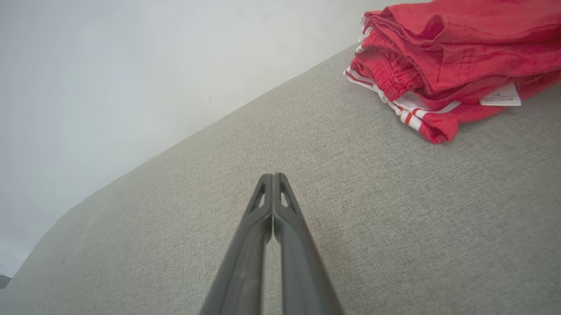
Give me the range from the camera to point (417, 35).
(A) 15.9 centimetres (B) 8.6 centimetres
(A)

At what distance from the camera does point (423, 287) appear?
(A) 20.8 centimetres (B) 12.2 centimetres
(B)

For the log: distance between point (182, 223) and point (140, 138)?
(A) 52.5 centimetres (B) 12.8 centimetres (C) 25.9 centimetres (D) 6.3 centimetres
(A)

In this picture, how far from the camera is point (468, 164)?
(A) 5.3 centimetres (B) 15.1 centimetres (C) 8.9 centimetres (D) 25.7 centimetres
(B)

